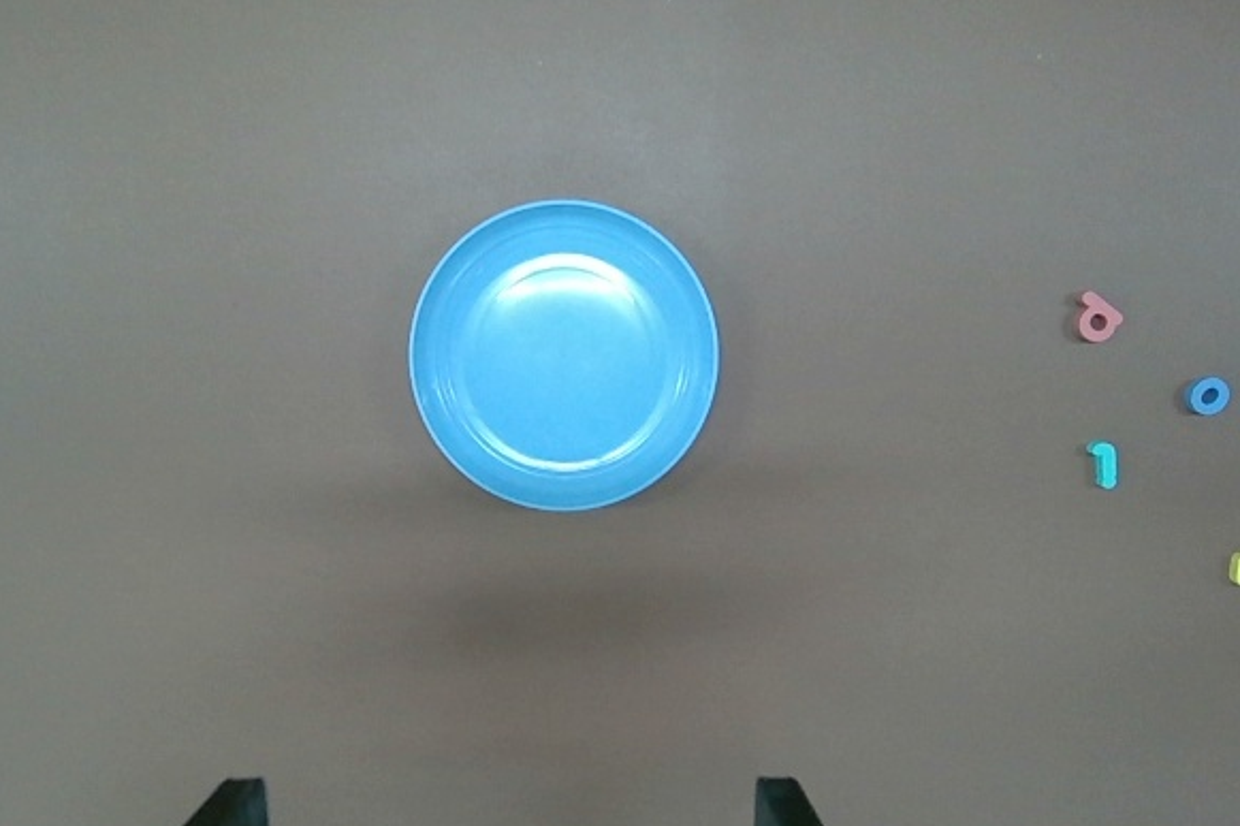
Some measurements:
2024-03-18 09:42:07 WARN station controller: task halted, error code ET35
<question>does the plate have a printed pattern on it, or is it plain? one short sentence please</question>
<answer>it's plain with no printed pattern, just a glossy finish with some light reflections.</answer>
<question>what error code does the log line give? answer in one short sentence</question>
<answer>the error code in the log line is ET35.</answer>
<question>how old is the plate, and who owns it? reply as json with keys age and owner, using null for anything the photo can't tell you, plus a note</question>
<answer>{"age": null, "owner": null, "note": "can't tell the plate's age or owner from the photo"}</answer>
<question>I'm curious how wide the blue plate at column 564, row 355 is. (Unit: cm)</question>
<answer>Approximately 19.9 centimetres</answer>
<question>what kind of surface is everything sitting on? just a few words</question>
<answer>a plain, grayish-brown flat surface</answer>
